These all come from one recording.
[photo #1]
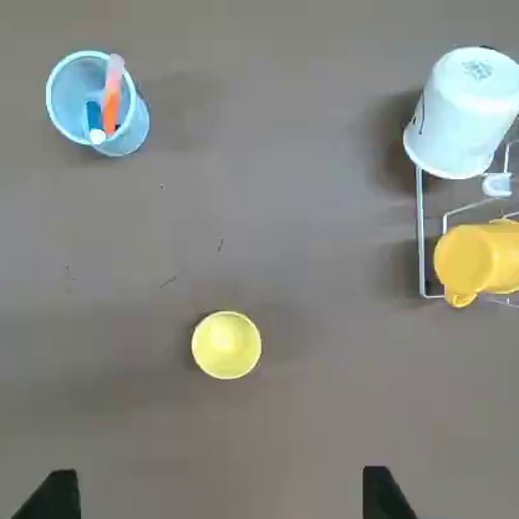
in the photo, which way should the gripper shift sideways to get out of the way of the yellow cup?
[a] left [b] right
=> [a] left
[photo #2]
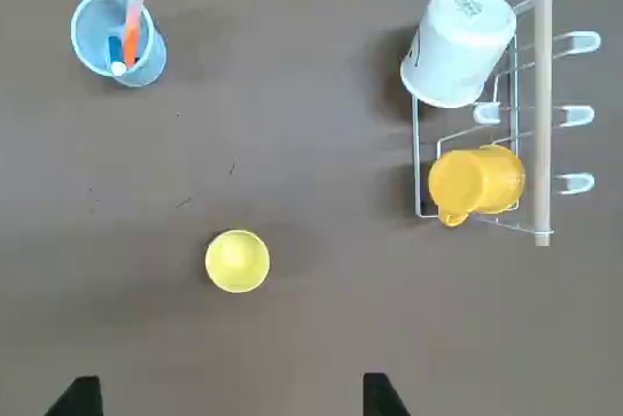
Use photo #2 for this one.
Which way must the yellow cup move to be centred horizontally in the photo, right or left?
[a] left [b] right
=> [a] left
